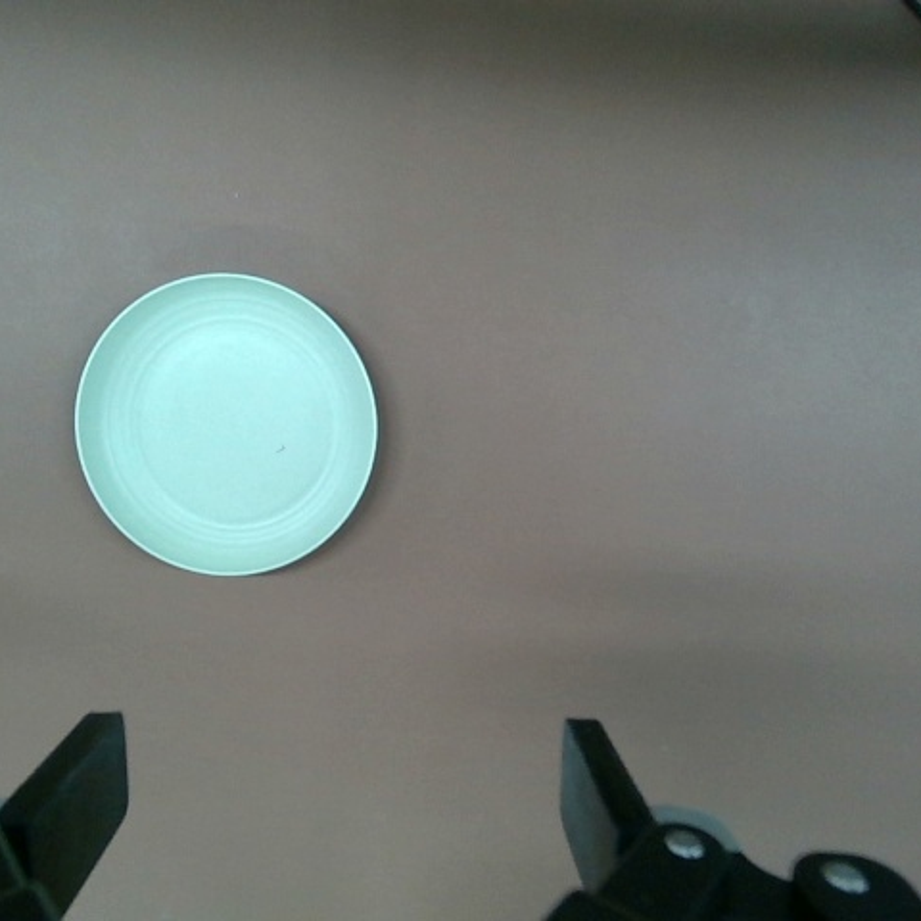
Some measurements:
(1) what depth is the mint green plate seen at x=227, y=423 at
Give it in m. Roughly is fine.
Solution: 0.57 metres
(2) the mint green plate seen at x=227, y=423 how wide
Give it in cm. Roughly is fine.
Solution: 23 centimetres
